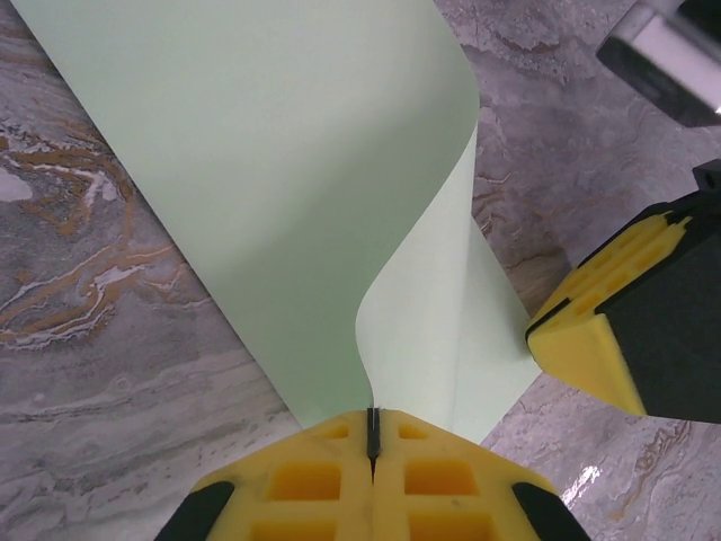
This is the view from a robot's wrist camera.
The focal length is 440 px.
The Euclidean distance from the surface at column 124, row 62 to the surface at column 625, row 355 measures 16.5 cm.
The Euclidean distance from the surface at column 334, row 247 to the surface at column 179, row 260 measures 4.6 cm.
The Euclidean distance from the surface at column 361, row 166 to the surface at column 167, row 352 measures 8.3 cm.
The estimated depth of the surface at column 334, row 247 from the camera is 14.0 cm.
The distance between the lens and the surface at column 124, row 62 is 11.9 cm.
